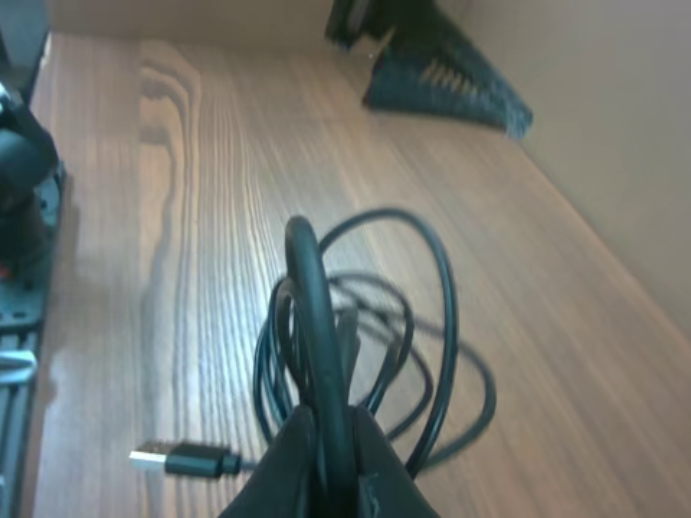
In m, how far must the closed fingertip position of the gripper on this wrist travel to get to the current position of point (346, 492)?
0.021

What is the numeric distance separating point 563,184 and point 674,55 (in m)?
0.237

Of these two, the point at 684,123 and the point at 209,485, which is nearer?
the point at 209,485

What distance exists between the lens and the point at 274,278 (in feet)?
1.725

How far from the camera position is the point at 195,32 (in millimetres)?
856

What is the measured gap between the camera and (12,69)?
1.983 meters

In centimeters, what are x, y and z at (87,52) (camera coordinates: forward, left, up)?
(76.7, 43.5, 34.8)

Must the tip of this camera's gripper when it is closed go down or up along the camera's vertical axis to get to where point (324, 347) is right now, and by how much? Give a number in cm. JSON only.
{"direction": "up", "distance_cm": 1.9}

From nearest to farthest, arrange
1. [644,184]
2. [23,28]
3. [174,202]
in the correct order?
[174,202] < [644,184] < [23,28]

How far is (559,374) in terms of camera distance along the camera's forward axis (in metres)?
0.525

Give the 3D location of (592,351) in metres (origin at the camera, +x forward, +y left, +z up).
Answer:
(0.560, -0.293, -0.110)

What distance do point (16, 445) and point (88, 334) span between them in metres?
0.114

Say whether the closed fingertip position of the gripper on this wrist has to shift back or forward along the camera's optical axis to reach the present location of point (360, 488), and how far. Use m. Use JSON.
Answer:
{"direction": "back", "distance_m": 0.031}

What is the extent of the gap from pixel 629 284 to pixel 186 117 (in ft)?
2.267

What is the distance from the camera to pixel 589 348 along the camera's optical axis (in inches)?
22.15

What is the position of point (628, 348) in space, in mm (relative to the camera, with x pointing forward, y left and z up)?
(578, -347, -110)

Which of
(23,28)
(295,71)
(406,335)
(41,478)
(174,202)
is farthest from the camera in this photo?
(23,28)

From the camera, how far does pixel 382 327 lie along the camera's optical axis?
0.512 meters

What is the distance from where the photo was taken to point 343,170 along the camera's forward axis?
27.45 inches

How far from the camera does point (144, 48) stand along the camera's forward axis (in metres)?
0.817

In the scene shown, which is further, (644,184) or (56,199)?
(644,184)

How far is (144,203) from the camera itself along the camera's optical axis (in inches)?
22.03

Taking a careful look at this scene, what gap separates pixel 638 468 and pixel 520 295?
0.719ft

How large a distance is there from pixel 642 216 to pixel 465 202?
0.811 ft

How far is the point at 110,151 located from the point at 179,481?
0.443 meters

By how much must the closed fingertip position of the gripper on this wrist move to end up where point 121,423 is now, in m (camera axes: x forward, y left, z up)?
(0.289, 0.185, -0.103)

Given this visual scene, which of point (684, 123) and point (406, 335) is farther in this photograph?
point (684, 123)
